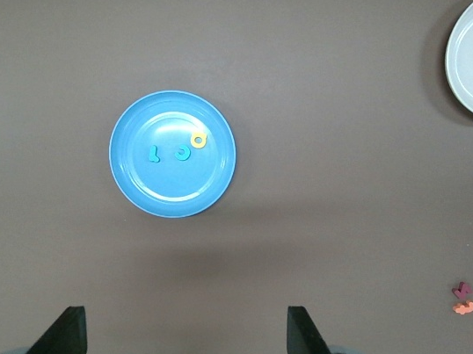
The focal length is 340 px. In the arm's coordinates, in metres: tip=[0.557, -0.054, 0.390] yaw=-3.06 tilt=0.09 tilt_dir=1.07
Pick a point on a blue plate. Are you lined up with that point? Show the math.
Blue plate: pixel (172, 149)
Where the gripper would land: (215, 184)
Gap right in the picture: about -0.067 m
Gap up in the picture: about 0.056 m
Picture right, in the arm's axes = (cos(yaw), sin(yaw)) = (cos(-3.06), sin(-3.06)) = (-0.997, -0.082)
Picture up, in the arm's axes = (-sin(yaw), cos(yaw)) = (0.082, -0.997)
Move = gap right * picture right + gap up * picture up = -0.067 * (-0.997, -0.082) + 0.056 * (0.082, -0.997) = (0.071, -0.050) m
New position = tip + move = (0.557, -0.054) + (0.071, -0.050) = (0.628, -0.104) m
Distance to move = sqrt(0.071^2 + (-0.050)^2) = 0.087 m
Lined up (within 0.02 m)? 0.087 >= 0.02, so no
